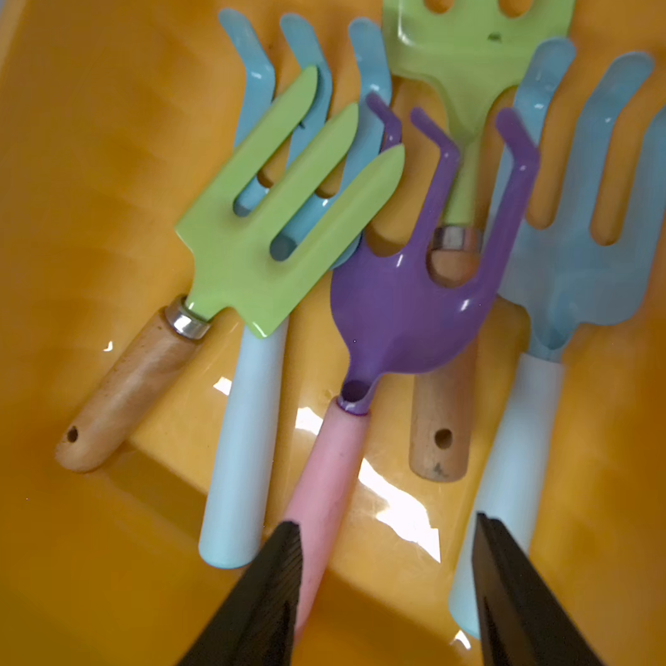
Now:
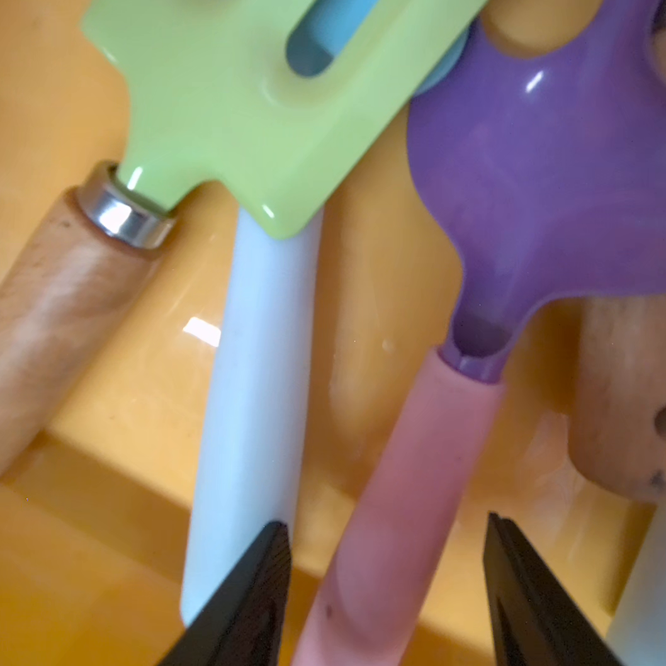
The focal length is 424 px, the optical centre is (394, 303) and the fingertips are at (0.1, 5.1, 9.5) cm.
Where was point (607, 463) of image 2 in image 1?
[416, 460]
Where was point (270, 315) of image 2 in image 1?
[254, 377]
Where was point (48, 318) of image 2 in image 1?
[144, 373]
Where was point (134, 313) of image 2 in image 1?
[185, 372]
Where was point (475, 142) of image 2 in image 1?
[360, 292]
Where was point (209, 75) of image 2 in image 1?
[234, 257]
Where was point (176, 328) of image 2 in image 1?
[208, 383]
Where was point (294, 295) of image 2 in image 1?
[267, 367]
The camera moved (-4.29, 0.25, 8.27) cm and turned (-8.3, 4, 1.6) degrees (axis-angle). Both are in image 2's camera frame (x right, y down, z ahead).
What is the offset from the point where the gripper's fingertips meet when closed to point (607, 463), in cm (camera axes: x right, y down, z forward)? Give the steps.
Match in image 1: (416, 460)
Lens distortion: small
With the camera's turn undone = (416, 460) rotated by (8.3, -4, -1.6) degrees = (389, 393)
Disparity in x = 389 - 607 = -218 px
Pixels from centre = 389 - 394 = -5 px
Depth = (focal length · move right - pixels from centre · move ahead) / disparity = (424 · (-4.29) - (-5) · 8.27) / (-218) = (-1818.96 - (-41.35)) / (-218) = -1777.61 / (-218) = 8.2 cm
Right of the camera ≈ 4.1 cm
Down from the camera ≈ 2.9 cm
From the fingertips = (right, down, depth) - fingertips = (4.1, 2.9, 8.2) - (0.1, 5.1, 9.5) = (4.0, -2.2, -1.3) cm
Is that point where the fingertips would close? no
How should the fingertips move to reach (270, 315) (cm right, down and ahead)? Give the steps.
Match in image 1: (254, 377)
Lens distortion: small
With the camera's turn undone = (254, 377) rotated by (8.3, -4, -1.6) degrees = (224, 320)
Disparity in x = 224 - 270 = -46 px
Pixels from centre = 224 - 394 = -170 px
Depth = (focal length · move right - pixels from centre · move ahead) / disparity = (424 · (-4.29) - (-170) · 8.27) / (-46) = (-1818.96 - (-1405.9)) / (-46) = -413.06 / (-46) = 9.0 cm
Right of the camera = (x - centre x) · depth / focal length = (270 - 394) · 9.0 / 424 = -2.6 cm
Down from the camera = (y - centre y) · depth / focal length = (315 - 303) · 9.0 / 424 = 0.3 cm
From the fingertips = (right, down, depth) - fingertips = (-2.6, 0.3, 9.0) - (0.1, 5.1, 9.5) = (-2.7, -4.8, -0.5) cm
Is that point where the fingertips would close? no
